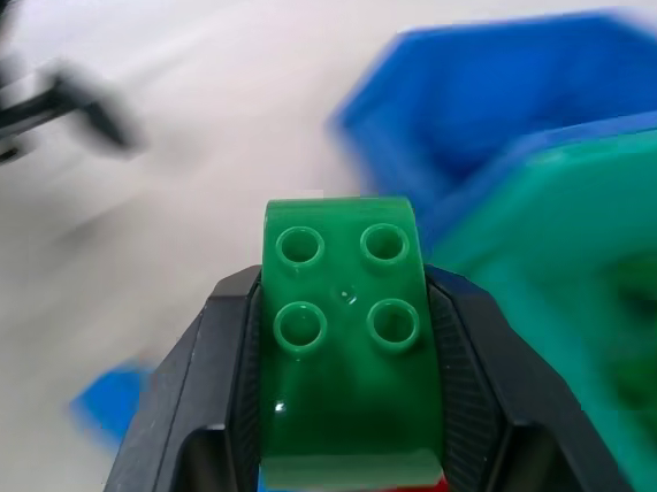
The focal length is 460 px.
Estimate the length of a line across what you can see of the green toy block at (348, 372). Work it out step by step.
Actual size ≈ 5.6 cm
Opposite edges: (342, 198), (353, 488)
Size in pixels = √((353 − 342)² + (488 − 198)²) = 290 px
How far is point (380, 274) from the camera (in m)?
0.09
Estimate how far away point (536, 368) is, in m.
0.06
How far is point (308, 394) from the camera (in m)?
0.08
